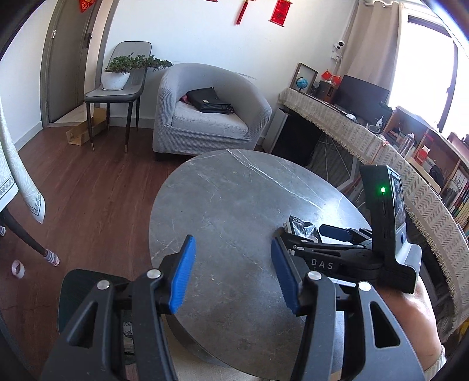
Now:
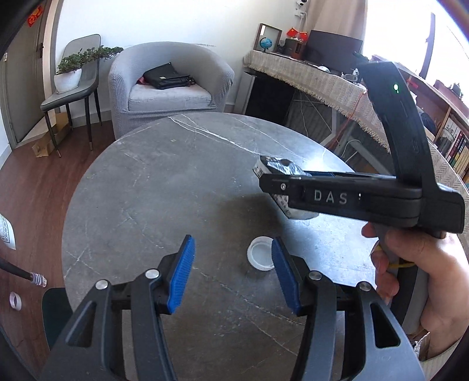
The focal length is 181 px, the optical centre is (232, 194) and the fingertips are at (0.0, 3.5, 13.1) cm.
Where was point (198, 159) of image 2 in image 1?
[254, 191]
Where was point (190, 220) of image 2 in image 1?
[251, 233]
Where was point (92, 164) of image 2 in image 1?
[170, 175]
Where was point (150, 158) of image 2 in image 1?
[219, 183]
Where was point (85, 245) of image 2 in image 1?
[173, 237]
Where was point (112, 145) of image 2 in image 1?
[184, 163]
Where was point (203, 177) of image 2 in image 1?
[258, 205]
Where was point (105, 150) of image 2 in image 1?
[179, 166]
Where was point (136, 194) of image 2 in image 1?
[212, 208]
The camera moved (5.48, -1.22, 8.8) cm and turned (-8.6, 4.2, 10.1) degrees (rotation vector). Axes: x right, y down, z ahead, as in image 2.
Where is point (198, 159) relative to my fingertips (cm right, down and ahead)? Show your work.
Match in image 1: (254, 191)
Lens distortion: small
With the camera's turn undone = (254, 191) rotated by (8.6, -4.2, -10.1) degrees = (238, 161)
Disparity in x = 238 - 198 = 40 px
Pixels from centre = 238 - 232 = 6 px
Depth = (focal length * move right - pixels from centre * move ahead) / disparity = (181 * 5.48 - 6 * 8.8) / 40 = (991.88 - 52.8) / 40 = 939.08 / 40 = 23.5 cm
Right of the camera: about -4.6 cm
Down from the camera: about -4.6 cm
From the fingertips = (right, down, depth) - fingertips = (-4.6, -4.6, 23.5) - (0.0, 3.5, 13.1) = (-4.6, -8.1, 10.4) cm
Between the fingers? no
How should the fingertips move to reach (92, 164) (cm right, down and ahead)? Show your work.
Match in image 1: (170, 175)
Lens distortion: too large to triangulate
Depth: about 18.3 cm
Right of the camera: about -18.6 cm
Down from the camera: about -3.9 cm
From the fingertips = (right, down, depth) - fingertips = (-18.6, -3.9, 18.3) - (0.0, 3.5, 13.1) = (-18.6, -7.4, 5.2) cm
Between the fingers? no
